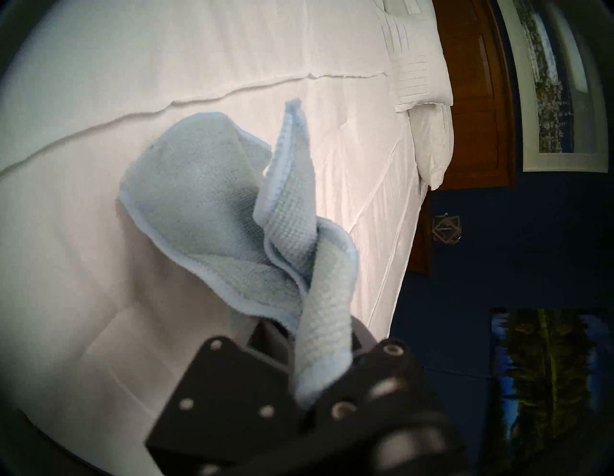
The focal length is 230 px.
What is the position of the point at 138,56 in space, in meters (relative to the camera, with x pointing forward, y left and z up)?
(0.109, 0.098, 0.105)

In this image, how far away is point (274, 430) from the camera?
0.049 m

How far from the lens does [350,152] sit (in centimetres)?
40.4

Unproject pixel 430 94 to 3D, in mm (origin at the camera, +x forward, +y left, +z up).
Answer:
(774, -461, 520)

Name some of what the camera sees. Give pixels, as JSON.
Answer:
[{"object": "pale blue towel", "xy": [212, 213]}]

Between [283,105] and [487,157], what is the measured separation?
1777 mm

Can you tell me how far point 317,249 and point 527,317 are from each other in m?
1.697

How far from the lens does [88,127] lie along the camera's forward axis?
89 millimetres

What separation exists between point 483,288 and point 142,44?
1851mm

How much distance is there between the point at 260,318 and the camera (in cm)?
9.4

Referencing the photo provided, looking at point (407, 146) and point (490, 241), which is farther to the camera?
point (490, 241)

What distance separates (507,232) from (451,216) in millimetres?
410

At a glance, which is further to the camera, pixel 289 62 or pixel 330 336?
pixel 289 62

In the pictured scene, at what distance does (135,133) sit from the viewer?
10.9 centimetres

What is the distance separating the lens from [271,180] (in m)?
0.090

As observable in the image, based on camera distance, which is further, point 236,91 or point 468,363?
point 468,363

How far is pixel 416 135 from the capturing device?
98.0 cm

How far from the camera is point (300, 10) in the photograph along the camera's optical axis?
0.882 feet
